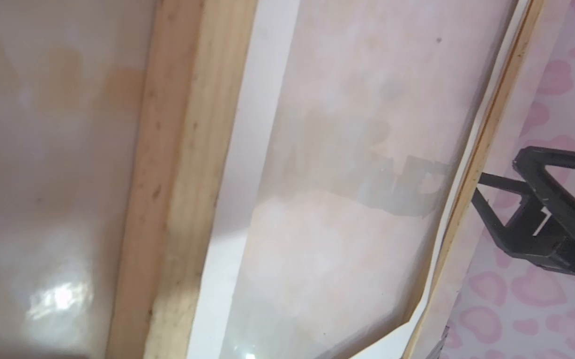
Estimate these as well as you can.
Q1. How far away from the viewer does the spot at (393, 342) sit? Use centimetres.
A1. approx. 32.8 centimetres

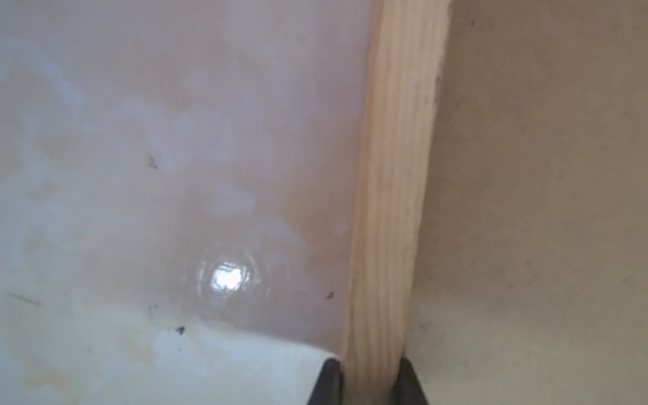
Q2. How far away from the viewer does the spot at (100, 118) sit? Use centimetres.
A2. approx. 8.6 centimetres

